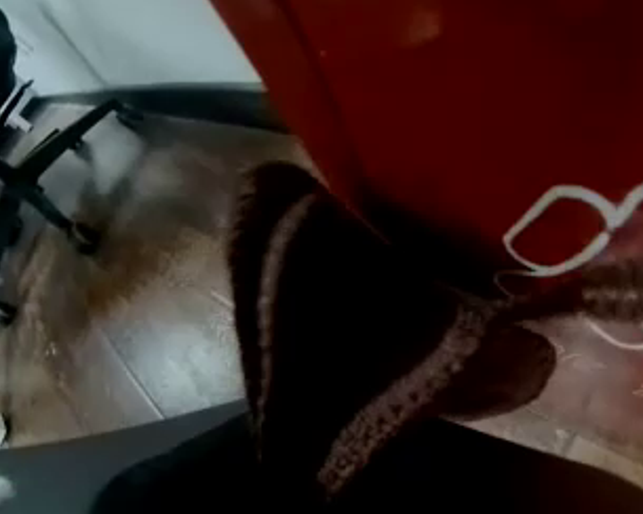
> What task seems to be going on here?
A dark piece of fabric seems to be being handled, though the exact task isn't clear.
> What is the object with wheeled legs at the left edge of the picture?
The base of an office chair
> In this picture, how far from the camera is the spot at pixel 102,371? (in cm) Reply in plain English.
Along the camera's viewing axis, the spot at pixel 102,371 is 37.9 cm out.
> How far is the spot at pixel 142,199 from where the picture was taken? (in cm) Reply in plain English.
The camera sees the spot at pixel 142,199 at a depth of 52.1 cm.
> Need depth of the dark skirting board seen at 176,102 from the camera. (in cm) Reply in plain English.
Relative to the camera, the dark skirting board seen at 176,102 sits at a depth of 55.6 cm.
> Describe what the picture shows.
A dark item with lighter textured bands is in front of a large red surface, with a loop of white cord on the right and a tiled floor and wheeled chair base on the left.
